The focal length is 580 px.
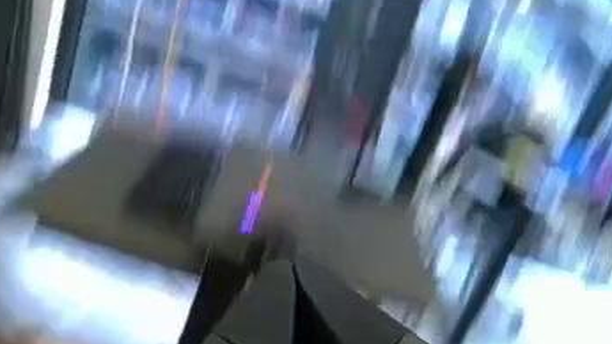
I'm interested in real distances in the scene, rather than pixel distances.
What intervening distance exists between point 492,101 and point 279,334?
3397 millimetres

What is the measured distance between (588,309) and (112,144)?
271.3 centimetres

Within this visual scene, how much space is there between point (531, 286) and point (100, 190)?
267.1 centimetres

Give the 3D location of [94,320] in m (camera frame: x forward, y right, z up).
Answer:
(2.091, -0.801, -0.561)

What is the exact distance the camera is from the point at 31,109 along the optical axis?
10.788ft

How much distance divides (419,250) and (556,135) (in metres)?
2.207

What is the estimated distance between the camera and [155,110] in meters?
3.564

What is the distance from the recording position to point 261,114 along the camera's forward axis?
3.531 m

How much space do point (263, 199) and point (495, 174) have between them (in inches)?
79.32

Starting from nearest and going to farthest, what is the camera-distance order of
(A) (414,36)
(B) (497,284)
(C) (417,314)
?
(A) (414,36) → (C) (417,314) → (B) (497,284)

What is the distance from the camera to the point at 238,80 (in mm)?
3475

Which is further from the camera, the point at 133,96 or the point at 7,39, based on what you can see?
the point at 133,96

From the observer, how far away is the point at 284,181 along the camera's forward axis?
1.274m

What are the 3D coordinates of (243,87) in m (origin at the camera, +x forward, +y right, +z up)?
(3.486, -0.386, 0.510)

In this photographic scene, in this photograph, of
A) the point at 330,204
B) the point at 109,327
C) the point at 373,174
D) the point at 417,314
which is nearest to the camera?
the point at 417,314

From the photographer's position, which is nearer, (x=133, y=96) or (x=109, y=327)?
(x=109, y=327)

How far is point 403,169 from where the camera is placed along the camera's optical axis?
1.442 meters

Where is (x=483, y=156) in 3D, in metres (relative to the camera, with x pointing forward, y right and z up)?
(2.985, 0.872, 0.073)

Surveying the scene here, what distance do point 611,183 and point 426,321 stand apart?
6.226 ft

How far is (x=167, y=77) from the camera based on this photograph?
3.493 metres

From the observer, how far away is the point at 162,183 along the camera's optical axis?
47.49 inches

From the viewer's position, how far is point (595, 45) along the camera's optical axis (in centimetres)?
317.4
